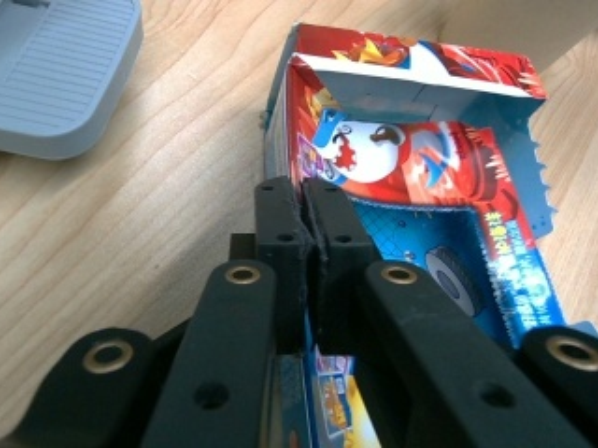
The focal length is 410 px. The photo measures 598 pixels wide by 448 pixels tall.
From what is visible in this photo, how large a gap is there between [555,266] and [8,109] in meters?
0.199

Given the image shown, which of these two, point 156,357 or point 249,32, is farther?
point 249,32

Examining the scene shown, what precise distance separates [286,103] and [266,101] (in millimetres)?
52

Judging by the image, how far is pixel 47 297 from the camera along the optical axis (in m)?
0.109

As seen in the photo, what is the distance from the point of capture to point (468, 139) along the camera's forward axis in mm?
153

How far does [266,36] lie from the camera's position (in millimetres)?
190

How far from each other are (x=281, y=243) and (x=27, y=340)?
78 mm

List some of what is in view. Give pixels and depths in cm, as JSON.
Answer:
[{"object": "carton", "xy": [434, 187], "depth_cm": 14.0}]

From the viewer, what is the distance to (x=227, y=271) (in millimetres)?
75

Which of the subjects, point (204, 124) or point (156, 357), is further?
point (204, 124)

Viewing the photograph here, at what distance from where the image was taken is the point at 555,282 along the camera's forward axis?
16.8 centimetres

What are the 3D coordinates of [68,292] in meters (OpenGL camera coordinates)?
(-0.067, -0.020, -0.112)

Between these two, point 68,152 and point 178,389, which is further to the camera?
point 68,152

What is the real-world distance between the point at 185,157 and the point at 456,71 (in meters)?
0.097

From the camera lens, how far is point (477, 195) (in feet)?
0.459

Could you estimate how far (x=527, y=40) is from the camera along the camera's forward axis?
193 millimetres

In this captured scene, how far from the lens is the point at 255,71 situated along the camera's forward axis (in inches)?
6.95

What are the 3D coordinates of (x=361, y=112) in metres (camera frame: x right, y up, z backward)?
(0.022, 0.040, -0.147)
